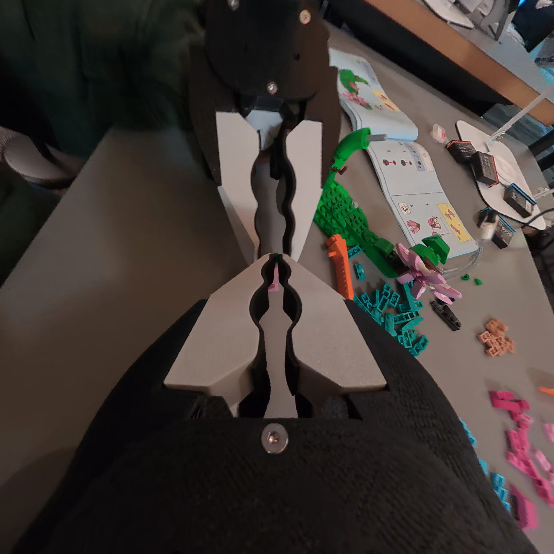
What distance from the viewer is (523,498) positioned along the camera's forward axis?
19.4 cm

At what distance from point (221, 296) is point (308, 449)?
65 mm

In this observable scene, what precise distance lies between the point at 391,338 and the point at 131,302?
154mm

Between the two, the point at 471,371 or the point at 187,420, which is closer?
the point at 187,420

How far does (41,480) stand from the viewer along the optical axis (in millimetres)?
112

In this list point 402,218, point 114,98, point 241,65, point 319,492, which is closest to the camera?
point 319,492

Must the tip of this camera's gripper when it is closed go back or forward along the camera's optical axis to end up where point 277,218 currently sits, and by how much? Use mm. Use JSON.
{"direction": "forward", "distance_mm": 68}

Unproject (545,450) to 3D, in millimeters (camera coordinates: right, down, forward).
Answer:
(268, 174, 233)

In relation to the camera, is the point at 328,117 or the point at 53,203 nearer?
the point at 328,117

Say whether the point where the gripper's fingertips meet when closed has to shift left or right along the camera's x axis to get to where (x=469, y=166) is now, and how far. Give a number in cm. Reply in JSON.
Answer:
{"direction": "right", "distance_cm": 34.0}

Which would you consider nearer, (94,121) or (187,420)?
(187,420)

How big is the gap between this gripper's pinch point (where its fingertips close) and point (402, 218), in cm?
21.4

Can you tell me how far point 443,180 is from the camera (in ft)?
1.18

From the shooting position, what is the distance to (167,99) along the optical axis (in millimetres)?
188

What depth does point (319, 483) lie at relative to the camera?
4.4cm

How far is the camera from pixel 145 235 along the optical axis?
17.3 centimetres

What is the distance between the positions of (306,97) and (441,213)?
277 mm

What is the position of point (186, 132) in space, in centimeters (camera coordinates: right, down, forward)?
(-8.6, -13.6, 22.0)

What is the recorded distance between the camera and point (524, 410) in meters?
0.24

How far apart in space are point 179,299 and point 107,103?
0.17 metres

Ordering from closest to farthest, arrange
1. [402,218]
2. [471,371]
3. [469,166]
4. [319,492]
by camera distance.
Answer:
[319,492], [471,371], [402,218], [469,166]

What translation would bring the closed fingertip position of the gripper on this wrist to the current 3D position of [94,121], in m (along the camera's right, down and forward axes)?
(-0.153, -0.117, 0.042)

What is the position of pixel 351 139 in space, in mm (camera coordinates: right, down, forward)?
(62, -114, 192)

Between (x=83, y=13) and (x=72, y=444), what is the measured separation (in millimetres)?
264

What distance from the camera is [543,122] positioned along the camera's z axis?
20.59 inches

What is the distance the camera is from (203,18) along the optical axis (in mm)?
127

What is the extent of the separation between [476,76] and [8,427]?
2.595 ft
